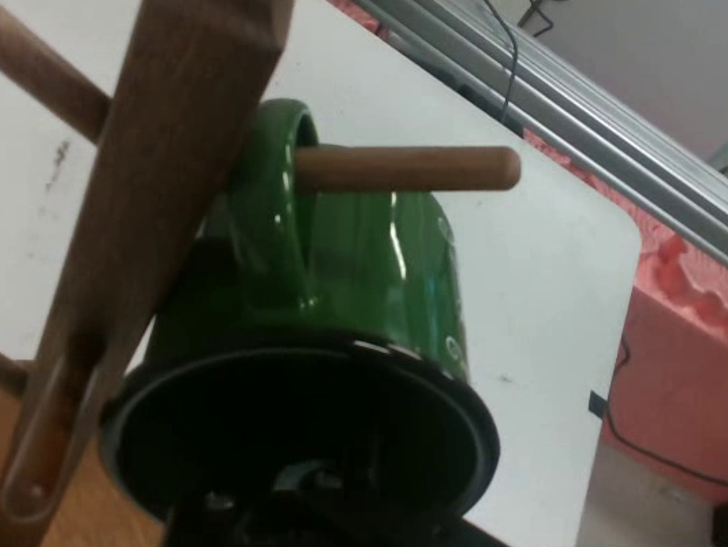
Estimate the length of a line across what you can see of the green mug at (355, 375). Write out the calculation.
Physical span ≈ 8.3 cm
Opposite edges: (176, 283), (497, 448)
Apparent span = √((497 − 176)² + (448 − 283)²) = 361 px
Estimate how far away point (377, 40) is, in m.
0.709
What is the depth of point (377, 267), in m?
0.185
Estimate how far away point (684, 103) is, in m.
1.100
